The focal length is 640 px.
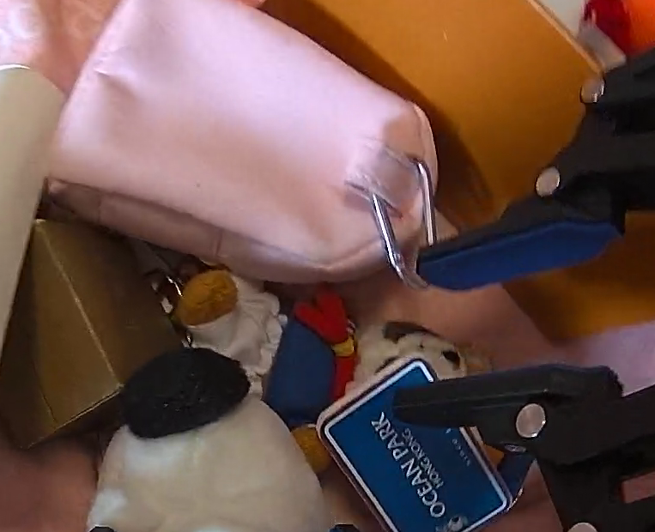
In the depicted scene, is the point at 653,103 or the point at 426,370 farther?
the point at 426,370

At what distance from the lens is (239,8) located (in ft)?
0.674

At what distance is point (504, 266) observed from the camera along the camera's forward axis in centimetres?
16.4

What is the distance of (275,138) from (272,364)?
72 millimetres

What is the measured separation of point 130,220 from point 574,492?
154 mm

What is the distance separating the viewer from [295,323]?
211 mm

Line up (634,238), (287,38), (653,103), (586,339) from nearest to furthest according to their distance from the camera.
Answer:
1. (653,103)
2. (634,238)
3. (287,38)
4. (586,339)

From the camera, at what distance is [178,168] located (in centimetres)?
19.3

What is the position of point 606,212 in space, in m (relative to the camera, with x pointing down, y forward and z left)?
(-0.014, 0.137, -0.064)

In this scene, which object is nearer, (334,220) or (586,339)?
(334,220)

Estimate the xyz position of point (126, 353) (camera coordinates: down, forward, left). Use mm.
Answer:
(25, 182, 59)

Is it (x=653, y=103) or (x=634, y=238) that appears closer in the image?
(x=653, y=103)

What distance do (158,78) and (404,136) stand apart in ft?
0.269

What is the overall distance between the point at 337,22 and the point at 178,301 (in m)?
0.117

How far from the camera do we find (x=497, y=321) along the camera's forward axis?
0.864 feet

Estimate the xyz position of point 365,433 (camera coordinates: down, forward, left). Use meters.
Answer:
(0.050, 0.188, -0.012)

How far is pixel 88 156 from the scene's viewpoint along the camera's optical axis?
0.188m

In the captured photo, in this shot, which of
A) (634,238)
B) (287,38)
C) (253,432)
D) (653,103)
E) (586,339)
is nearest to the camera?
(653,103)

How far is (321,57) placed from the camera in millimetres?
209

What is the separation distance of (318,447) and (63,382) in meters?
0.079

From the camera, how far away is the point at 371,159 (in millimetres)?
196

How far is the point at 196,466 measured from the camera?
5.94 inches

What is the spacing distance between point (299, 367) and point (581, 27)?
0.747ft
